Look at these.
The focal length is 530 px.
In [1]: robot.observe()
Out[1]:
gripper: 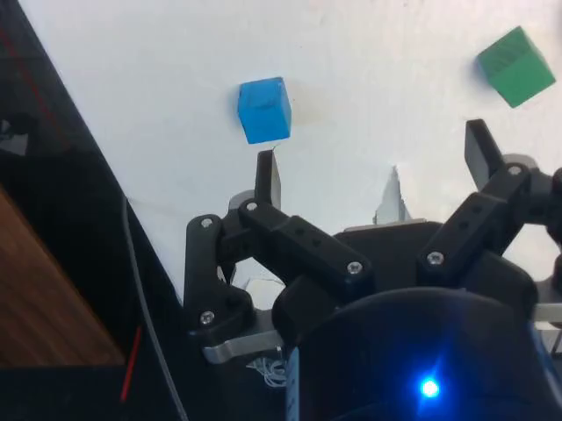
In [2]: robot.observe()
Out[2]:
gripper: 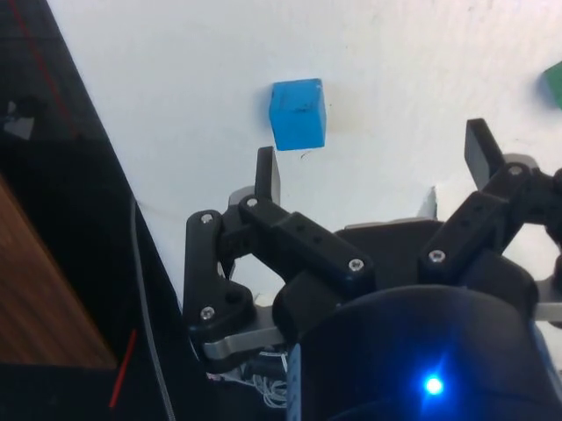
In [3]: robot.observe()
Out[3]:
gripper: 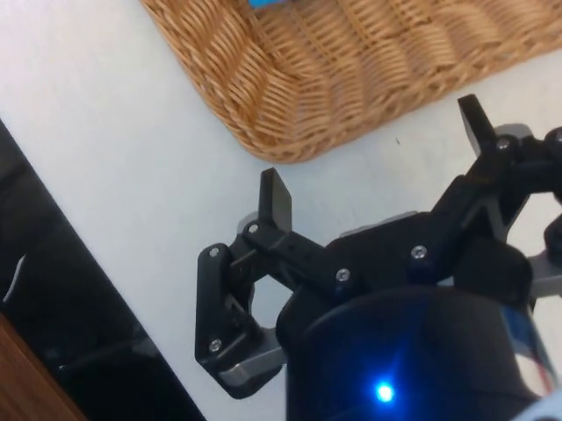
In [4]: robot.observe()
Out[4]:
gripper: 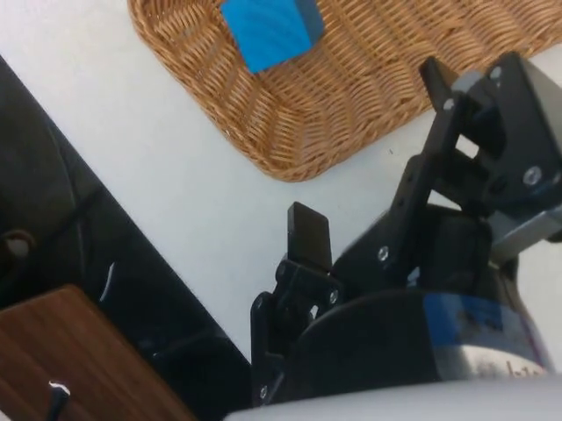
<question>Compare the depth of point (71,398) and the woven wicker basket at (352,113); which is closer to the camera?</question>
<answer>woven wicker basket at (352,113)</answer>
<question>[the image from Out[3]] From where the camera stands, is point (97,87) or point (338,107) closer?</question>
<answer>point (338,107)</answer>
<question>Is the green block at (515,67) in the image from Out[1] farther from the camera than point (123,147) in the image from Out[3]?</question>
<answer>Yes.</answer>
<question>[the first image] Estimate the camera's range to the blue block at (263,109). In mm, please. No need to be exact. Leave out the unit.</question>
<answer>568</answer>
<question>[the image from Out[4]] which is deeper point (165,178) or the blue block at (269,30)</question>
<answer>point (165,178)</answer>
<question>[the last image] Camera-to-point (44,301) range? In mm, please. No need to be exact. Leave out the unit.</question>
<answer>766</answer>
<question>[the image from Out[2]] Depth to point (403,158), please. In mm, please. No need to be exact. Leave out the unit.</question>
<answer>596</answer>
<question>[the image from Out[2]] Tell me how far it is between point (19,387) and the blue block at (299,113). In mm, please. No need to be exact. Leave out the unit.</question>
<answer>912</answer>
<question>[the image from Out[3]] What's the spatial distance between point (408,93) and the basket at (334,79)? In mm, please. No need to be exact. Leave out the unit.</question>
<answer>63</answer>
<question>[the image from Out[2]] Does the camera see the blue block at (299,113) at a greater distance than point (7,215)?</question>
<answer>No.</answer>
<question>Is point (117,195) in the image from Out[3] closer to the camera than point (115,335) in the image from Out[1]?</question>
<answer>Yes.</answer>
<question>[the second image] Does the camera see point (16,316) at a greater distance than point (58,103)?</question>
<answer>No.</answer>
